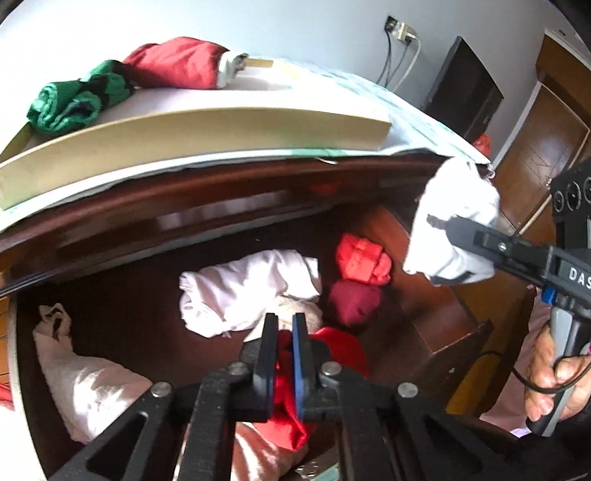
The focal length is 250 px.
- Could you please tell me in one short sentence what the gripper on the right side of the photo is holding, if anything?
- It is holding a bundled white cloth.
- Need to know if the bright red roll at (362, 262) is further from the camera than the shallow cream tray at (195, 138). Yes or no?
- Yes
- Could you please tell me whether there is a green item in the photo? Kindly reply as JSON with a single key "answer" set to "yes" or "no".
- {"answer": "yes"}
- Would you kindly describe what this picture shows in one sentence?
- An open dark wooden drawer holds white, red and maroon cloth items, with a shallow cream tray carrying a green and a red bundle above it, while a hand-held gripper on the right holds a white cloth and another gripper's black fingers reach in from the bottom.
- Is pixel (312, 159) nearer to the camera than pixel (247, 459), or the other way round? Answer in a sentence.
- The nearer one is pixel (247, 459).
